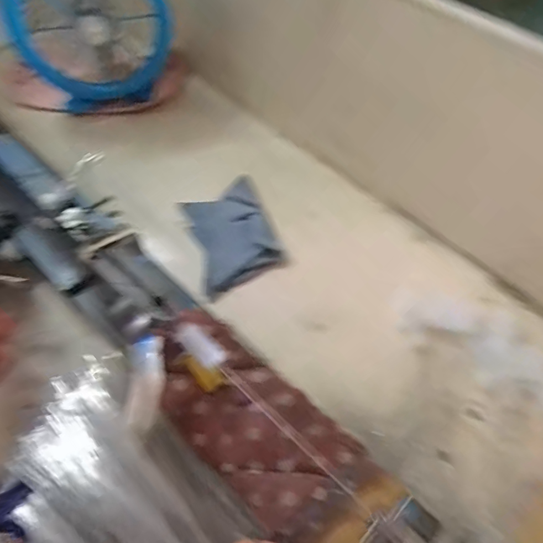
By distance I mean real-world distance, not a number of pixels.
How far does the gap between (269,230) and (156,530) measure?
1.221 feet

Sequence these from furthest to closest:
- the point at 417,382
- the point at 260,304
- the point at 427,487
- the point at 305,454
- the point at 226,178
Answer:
1. the point at 226,178
2. the point at 260,304
3. the point at 417,382
4. the point at 427,487
5. the point at 305,454

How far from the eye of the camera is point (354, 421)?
0.493m

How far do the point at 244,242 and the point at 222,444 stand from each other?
0.271 m

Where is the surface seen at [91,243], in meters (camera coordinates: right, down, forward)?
(-0.167, -0.026, 0.404)

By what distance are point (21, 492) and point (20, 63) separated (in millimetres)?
767

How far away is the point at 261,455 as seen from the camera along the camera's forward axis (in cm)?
40.6

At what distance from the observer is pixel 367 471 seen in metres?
0.405

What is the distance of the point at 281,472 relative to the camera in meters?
0.400

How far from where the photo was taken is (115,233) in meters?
0.406

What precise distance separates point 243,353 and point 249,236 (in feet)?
0.667

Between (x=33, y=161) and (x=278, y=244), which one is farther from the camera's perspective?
(x=278, y=244)

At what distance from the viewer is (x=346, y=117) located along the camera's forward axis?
85.2 cm

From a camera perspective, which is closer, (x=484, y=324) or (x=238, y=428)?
(x=238, y=428)

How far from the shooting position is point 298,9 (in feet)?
2.537

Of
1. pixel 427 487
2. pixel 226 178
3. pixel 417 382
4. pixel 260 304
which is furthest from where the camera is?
pixel 226 178

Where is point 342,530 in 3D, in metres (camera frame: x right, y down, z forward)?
(0.063, 0.229, 0.383)

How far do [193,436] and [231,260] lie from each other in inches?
9.47

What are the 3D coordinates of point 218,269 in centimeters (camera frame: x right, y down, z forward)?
(-7.2, -0.3, 58.8)

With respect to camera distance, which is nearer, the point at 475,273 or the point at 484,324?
the point at 484,324

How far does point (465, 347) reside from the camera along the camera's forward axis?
0.517m

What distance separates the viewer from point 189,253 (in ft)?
1.953

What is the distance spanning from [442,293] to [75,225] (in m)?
0.434
